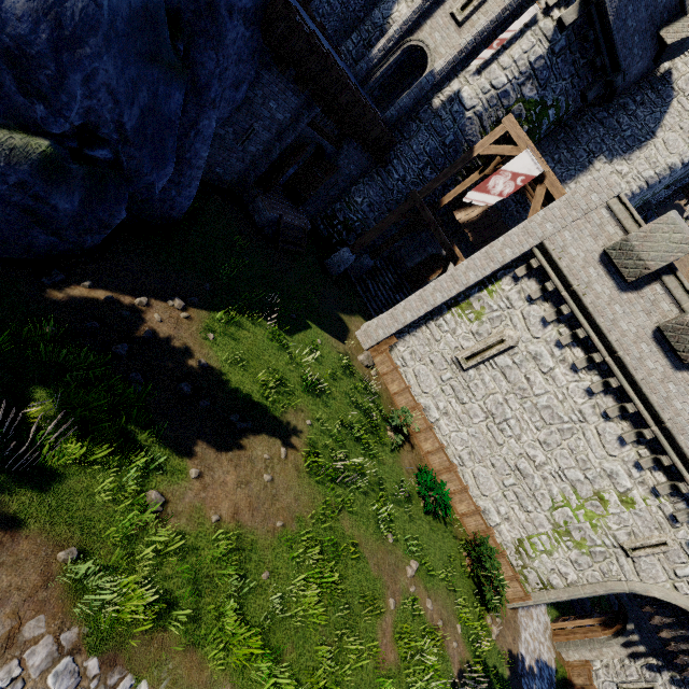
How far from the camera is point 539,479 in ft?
45.3

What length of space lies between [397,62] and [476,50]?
12.4 ft

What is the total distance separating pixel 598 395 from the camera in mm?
12609

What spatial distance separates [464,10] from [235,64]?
12203 mm

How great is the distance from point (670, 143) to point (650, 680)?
2285cm

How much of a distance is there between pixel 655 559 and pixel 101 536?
17.2 m

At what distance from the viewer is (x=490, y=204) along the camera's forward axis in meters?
13.8

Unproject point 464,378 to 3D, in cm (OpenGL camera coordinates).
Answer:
(511, -145, -1468)

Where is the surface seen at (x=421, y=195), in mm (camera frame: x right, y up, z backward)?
(3379, 6546, -15125)

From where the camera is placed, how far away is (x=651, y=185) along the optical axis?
52.6 ft

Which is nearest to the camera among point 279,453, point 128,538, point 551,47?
point 128,538

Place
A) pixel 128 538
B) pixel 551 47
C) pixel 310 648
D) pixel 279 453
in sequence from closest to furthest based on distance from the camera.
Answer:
pixel 128 538 < pixel 310 648 < pixel 279 453 < pixel 551 47

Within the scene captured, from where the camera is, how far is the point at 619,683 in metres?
14.6

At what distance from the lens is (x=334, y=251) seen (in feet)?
64.1

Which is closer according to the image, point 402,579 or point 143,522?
point 143,522

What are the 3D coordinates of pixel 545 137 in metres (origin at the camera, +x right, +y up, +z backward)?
(10.08, 10.41, -17.30)

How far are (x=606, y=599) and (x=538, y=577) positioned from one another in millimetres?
12726

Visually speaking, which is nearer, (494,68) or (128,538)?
(128,538)

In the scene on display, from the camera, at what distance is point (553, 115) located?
15648mm

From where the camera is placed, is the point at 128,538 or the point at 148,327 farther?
the point at 148,327

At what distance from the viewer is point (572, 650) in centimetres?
1633

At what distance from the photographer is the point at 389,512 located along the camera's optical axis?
37.2ft

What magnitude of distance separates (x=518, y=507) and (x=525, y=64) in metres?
18.4
